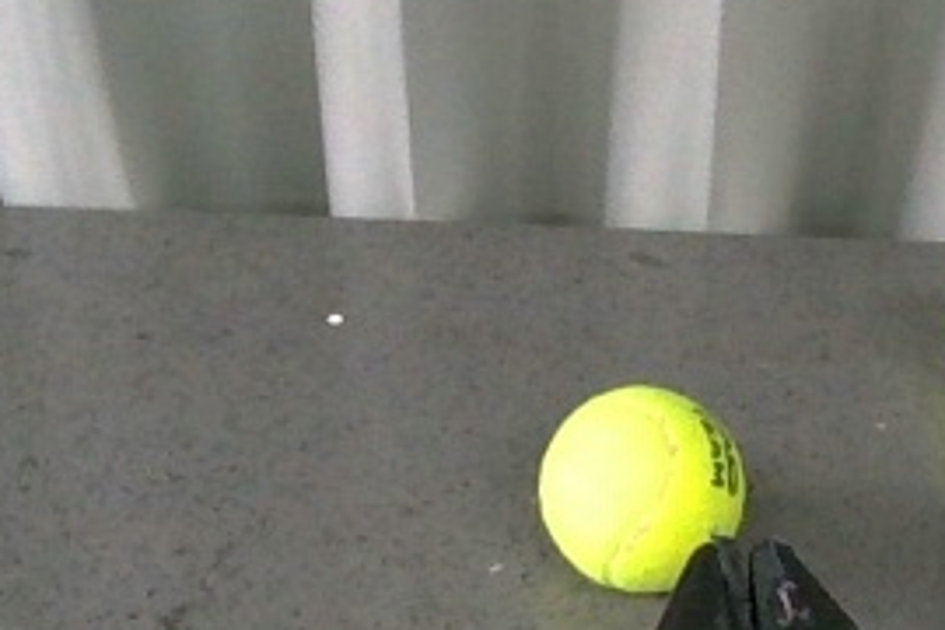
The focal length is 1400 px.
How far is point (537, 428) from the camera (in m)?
0.543
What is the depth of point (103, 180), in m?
0.654
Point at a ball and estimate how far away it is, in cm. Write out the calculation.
Pixel: (642, 477)
Endpoints: (568, 558), (709, 417)
Apparent size = √((709 − 568)² + (558 − 417)²) = 199 px
Real size ≈ 6.4 cm
Depth = focal length × real size ÷ apparent size = 1400 × 6.4 ÷ 199 = 45.0 cm
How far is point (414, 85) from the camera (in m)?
0.616
